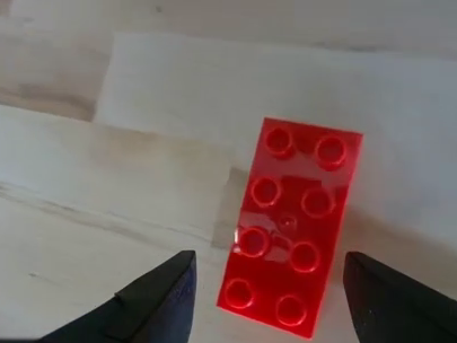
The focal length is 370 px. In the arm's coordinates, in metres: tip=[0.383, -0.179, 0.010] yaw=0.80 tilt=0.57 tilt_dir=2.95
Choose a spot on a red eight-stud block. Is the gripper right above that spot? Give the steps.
Red eight-stud block: at (291, 227)
Spot straight below the gripper: (276, 270)
Gap right in the picture: about 0.004 m
Gap up in the picture: about 0.013 m
Picture right, in the arm's axes = (cos(yaw), sin(yaw)) = (cos(0.80), sin(0.80)) = (0.697, 0.717)
Picture up, in the arm's axes = (-sin(yaw), cos(yaw)) = (-0.717, 0.697)
Move = gap right * picture right + gap up * picture up = 0.004 * (0.697, 0.717) + 0.013 * (-0.717, 0.697) = (-0.007, 0.012) m
Goal = tip + move = (0.383, -0.179) + (-0.007, 0.012) = (0.376, -0.167) m
Length of the move = sqrt((-0.007)^2 + 0.012^2) = 0.014 m
Lined up (within 0.02 m)? 0.014 < 0.02, so yes
